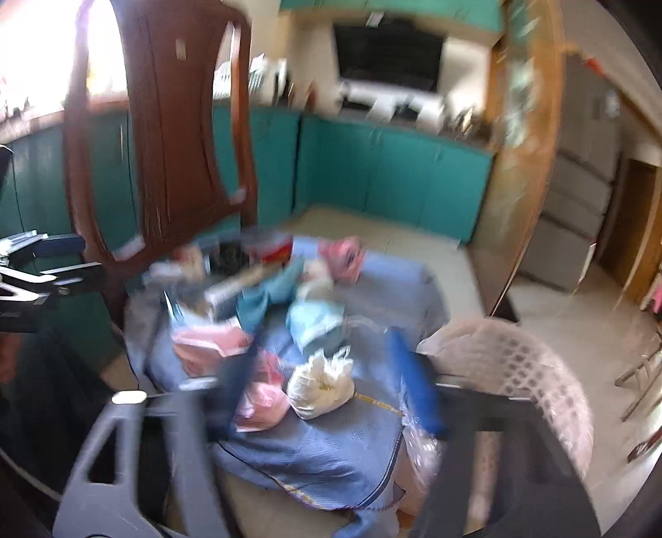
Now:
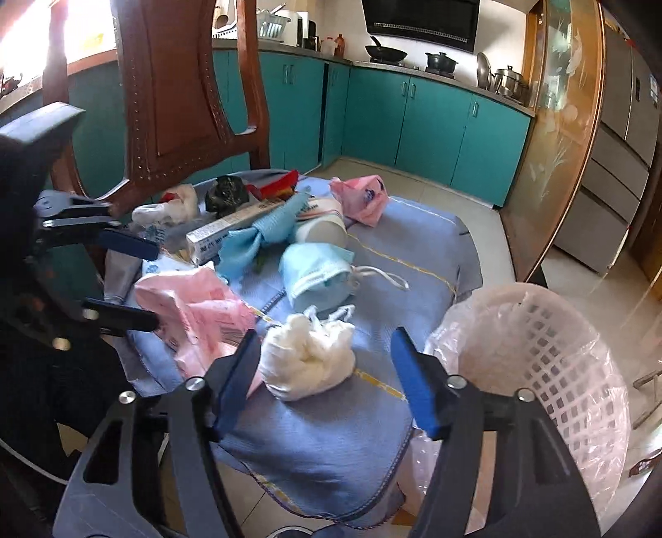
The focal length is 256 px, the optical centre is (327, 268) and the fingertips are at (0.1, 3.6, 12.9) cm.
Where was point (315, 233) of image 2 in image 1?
[314, 293]
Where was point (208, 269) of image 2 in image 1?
[234, 324]
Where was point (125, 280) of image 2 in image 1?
[148, 331]
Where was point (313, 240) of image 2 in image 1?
[312, 299]
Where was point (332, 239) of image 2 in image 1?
[326, 298]
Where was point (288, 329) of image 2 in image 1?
[311, 366]
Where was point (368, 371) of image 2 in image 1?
[364, 393]
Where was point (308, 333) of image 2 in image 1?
[322, 368]
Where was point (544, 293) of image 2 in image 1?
[497, 323]
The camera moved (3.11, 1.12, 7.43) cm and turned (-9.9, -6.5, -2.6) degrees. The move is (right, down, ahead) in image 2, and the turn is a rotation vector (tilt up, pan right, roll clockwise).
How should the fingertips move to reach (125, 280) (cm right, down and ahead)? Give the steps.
Same point in image 1: (148, 331)
Lens distortion: too large to triangulate
Depth: about 22.9 cm
Right of the camera: about -23.6 cm
Down from the camera: about 1.4 cm
From the fingertips = (right, down, depth) - fingertips = (-23.6, 1.4, 22.9) - (0.1, 3.6, 12.9) = (-23.7, -2.2, 10.0) cm
Would closing now pinch that exact spot? no
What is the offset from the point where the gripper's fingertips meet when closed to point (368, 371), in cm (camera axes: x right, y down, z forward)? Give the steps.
Same point in image 1: (364, 393)
Lens distortion: too large to triangulate
Depth: about 18.8 cm
Right of the camera: about 3.2 cm
Down from the camera: about 8.1 cm
From the fingertips = (right, down, depth) - fingertips = (3.2, 8.1, 18.8) - (0.1, 3.6, 12.9) = (3.1, 4.5, 5.9) cm
Would closing now pinch that exact spot? no
